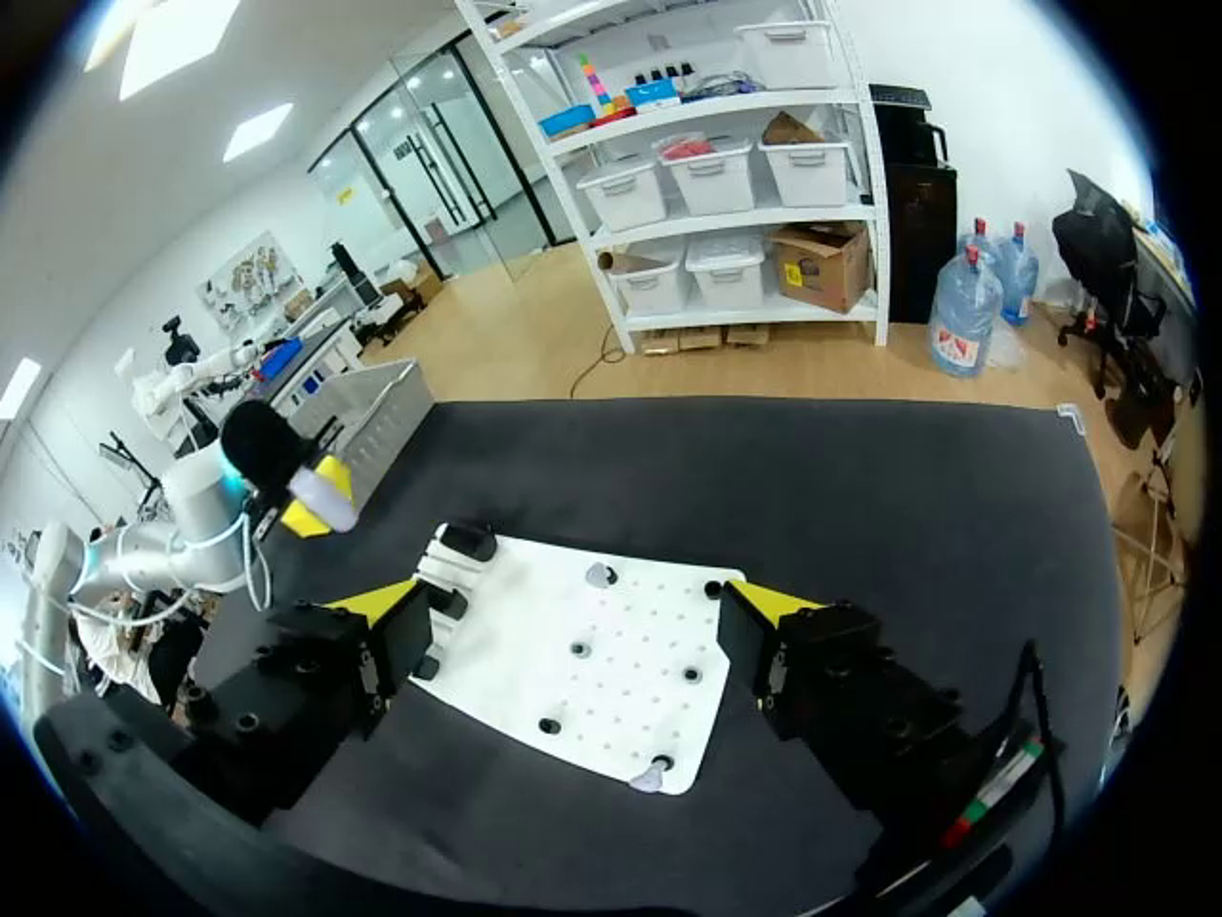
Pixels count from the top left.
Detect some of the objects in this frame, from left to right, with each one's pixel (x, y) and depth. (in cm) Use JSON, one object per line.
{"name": "gray plastic crate", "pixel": [377, 409], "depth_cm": 49.2}
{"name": "white perforated board", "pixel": [608, 665], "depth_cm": 24.5}
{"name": "white storage bin", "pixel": [627, 193], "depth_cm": 122.5}
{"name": "white storage bin", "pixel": [652, 291], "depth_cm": 159.2}
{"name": "cardboard box", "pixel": [657, 342], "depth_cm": 179.4}
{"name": "cardboard box", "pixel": [692, 339], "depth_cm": 169.7}
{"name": "white storage bin", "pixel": [718, 180], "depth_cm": 107.6}
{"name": "white storage bin", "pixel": [726, 270], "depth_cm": 136.5}
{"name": "cardboard box", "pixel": [751, 335], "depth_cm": 156.7}
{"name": "white metal shelf", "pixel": [770, 209], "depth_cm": 110.3}
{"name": "white metal shelf", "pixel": [776, 308], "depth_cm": 141.8}
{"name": "white storage bin", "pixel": [806, 174], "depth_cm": 93.4}
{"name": "cardboard box", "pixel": [818, 264], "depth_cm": 119.6}

